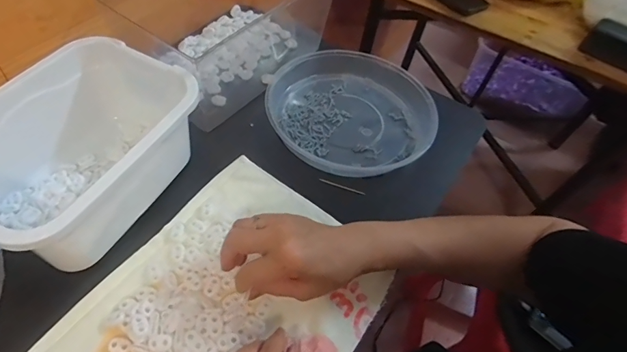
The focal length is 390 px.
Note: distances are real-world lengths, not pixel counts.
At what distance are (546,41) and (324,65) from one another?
46.4 cm

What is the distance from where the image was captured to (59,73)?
0.435 metres

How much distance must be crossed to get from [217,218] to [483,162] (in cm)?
139.3

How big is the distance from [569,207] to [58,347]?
56.58 inches

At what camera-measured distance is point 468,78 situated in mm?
1998

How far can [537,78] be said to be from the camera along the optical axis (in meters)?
1.720

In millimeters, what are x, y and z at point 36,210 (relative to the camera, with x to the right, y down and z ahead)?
(-297, 37, 384)

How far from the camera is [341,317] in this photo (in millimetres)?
413

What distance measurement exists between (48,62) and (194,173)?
22.5cm

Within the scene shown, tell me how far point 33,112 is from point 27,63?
0.253ft

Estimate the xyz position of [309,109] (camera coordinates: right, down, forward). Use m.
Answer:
(-0.009, -0.100, 0.580)

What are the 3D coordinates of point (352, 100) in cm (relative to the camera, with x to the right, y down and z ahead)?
(5.7, -11.7, 60.4)

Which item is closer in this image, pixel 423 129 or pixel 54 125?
pixel 54 125

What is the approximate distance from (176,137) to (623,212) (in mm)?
1368

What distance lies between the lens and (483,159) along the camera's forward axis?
1602 mm

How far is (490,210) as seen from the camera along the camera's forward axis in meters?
1.655

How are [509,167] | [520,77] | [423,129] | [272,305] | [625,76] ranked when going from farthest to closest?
[520,77], [509,167], [625,76], [423,129], [272,305]

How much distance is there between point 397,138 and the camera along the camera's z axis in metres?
0.582

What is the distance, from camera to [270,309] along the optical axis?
1.319ft

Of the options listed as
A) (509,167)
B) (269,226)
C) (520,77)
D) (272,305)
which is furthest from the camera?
(520,77)

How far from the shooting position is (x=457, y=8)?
83.2cm

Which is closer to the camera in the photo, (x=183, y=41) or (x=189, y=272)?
(x=189, y=272)
